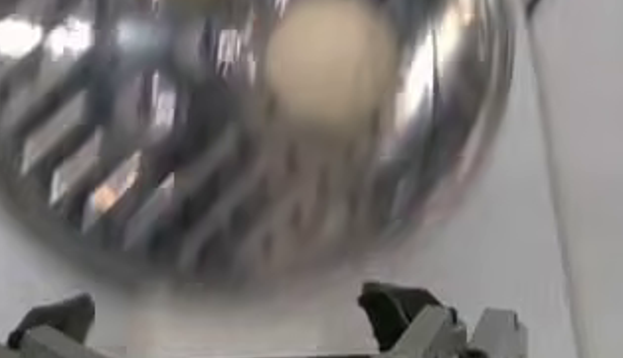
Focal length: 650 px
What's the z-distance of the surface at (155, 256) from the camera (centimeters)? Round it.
Approximately 35 cm
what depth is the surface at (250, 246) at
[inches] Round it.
Approximately 14 in
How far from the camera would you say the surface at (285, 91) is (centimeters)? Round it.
Approximately 37 cm
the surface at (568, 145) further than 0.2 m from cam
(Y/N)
Y
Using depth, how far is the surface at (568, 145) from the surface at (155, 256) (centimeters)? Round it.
Approximately 42 cm
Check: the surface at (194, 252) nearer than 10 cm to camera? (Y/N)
N
